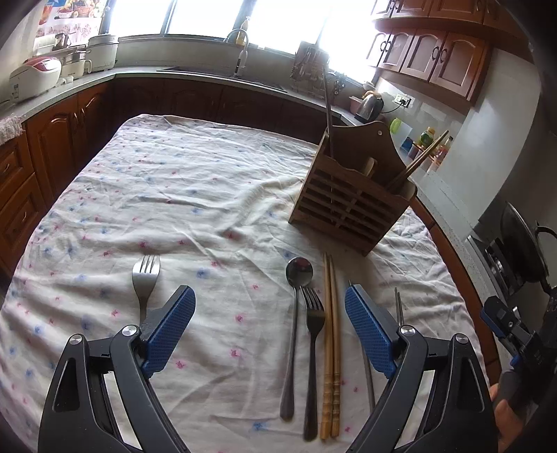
Depth to the spot at pixel [440, 290], please. Measure in cm. Answer in JSON. -> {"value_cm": 31.0}
Camera distance of the spot at pixel [345, 228] (cm)? Answer in JSON. -> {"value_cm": 30.6}
How far does the spot at pixel [440, 290] sit from the spot at pixel [283, 87] (cm)? Answer in JSON. -> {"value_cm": 143.5}
What's the camera depth reading for the spot at pixel [237, 394] (cm)? Answer in JSON. -> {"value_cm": 14.1}
Depth check: is the spot at pixel [283, 87] in front of the spot at pixel [193, 367] from the camera's point of view? Answer in JSON. -> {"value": false}
Judging from the image, how far is the spot at pixel [319, 267] from the spot at pixel [193, 367] (cm)? Answer in JSON. -> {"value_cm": 19.4}
distance from camera to the spot at pixel [319, 267] (cm)? Answer in JSON. -> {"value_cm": 27.4}
